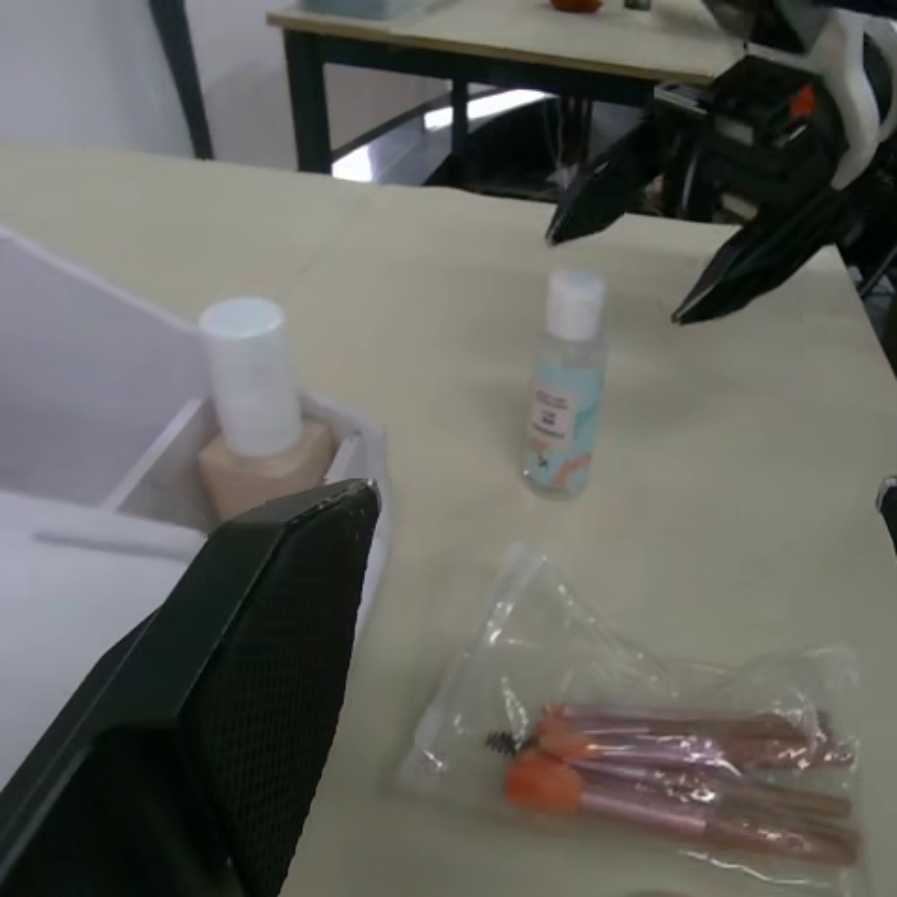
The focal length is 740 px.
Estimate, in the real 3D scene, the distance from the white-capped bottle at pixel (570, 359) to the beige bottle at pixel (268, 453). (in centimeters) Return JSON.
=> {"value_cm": 12}
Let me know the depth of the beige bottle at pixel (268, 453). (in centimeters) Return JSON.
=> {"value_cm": 23}
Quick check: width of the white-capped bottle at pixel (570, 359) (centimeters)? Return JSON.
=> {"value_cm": 3}
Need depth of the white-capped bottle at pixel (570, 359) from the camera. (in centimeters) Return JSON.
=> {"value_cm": 30}
